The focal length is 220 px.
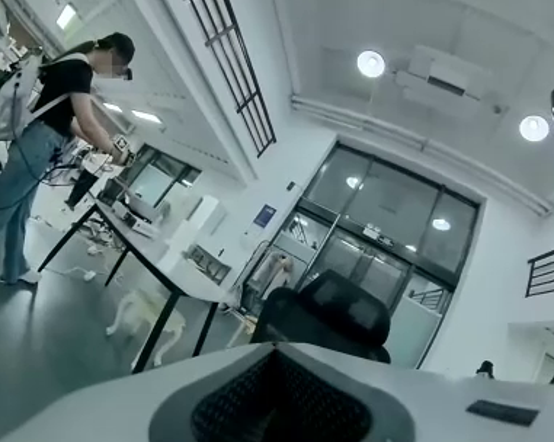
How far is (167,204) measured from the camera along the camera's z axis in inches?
155.50

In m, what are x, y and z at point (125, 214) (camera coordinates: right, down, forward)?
(-0.965, -0.049, 1.254)

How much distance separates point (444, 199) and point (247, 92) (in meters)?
4.000

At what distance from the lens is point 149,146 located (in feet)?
17.293

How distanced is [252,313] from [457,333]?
3.226 meters

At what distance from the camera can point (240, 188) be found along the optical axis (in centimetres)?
421.4

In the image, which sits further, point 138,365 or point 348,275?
point 348,275

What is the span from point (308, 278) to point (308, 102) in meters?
3.479

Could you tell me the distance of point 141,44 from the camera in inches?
79.91

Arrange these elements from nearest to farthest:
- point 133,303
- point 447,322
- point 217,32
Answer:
point 133,303
point 217,32
point 447,322

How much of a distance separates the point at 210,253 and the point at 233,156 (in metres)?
1.664

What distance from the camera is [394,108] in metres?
3.710

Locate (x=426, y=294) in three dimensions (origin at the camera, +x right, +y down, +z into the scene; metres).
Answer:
(2.427, 1.174, 3.055)

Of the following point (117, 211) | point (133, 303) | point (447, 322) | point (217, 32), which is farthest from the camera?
point (447, 322)

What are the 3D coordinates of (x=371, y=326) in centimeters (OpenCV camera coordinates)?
(29.7, 33.0, 61.8)

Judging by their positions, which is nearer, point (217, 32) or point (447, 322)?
point (217, 32)

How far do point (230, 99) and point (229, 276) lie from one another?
2.738 meters

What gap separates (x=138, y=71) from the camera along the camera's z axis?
276.7 centimetres

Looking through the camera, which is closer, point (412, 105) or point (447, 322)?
point (447, 322)

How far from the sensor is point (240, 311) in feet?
11.205

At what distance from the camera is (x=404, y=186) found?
12.647 feet

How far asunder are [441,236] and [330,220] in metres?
2.031

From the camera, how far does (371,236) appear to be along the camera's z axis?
11.511ft
